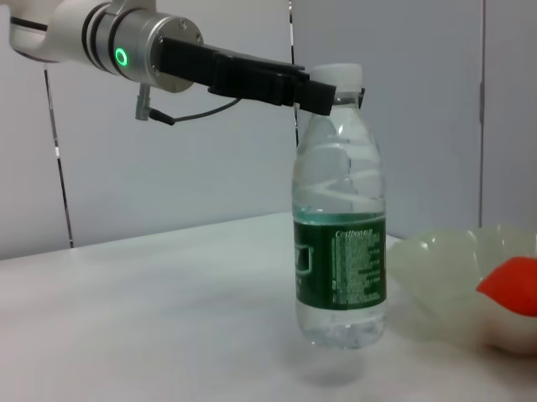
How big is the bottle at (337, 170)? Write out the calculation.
Actual size ≈ 18.3 cm
Opposite edges: (335, 65), (342, 348)
Apparent size = √((342 − 335)² + (348 − 65)²) = 283 px
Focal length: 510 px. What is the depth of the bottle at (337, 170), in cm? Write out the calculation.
Depth = focal length × actual size ÷ apparent size = 510 × 18.3 ÷ 283 = 33.0 cm
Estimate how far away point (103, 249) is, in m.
0.760
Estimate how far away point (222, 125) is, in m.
0.866
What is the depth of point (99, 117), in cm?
78.3
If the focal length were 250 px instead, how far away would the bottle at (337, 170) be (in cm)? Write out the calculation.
Depth = focal length × actual size ÷ apparent size = 250 × 18.3 ÷ 283 = 16.2 cm
